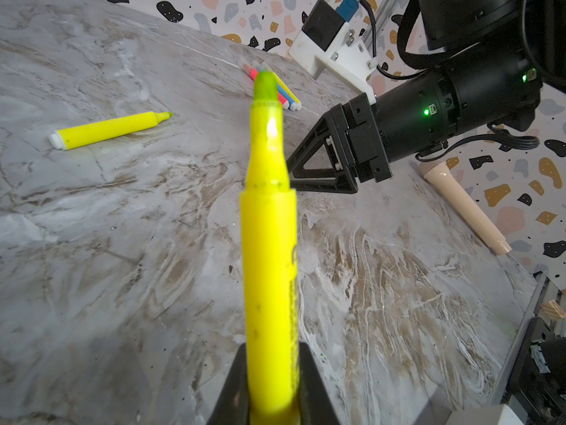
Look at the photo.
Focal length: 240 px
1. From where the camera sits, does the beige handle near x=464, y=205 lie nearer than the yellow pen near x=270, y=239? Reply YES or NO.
NO
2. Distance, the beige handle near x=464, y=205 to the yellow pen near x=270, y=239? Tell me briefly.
Estimated: 59.1 centimeters.
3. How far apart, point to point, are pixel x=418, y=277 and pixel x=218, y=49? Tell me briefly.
Roughly 51.8 centimeters.
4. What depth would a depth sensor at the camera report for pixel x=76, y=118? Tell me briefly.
It's 23.6 centimeters away.
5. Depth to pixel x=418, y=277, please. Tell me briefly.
Looks like 33.2 centimeters.
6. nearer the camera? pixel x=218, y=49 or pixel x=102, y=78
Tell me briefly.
The closer one is pixel x=102, y=78.
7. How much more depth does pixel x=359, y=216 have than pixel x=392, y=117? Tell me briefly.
by 15.4 centimeters
